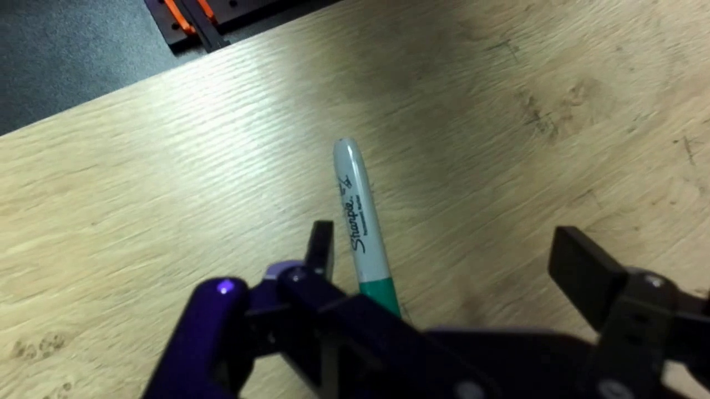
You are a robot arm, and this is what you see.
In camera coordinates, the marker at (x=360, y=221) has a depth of 25 cm.
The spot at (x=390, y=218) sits 27 cm from the camera.
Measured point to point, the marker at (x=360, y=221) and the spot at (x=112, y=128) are 17 cm apart.
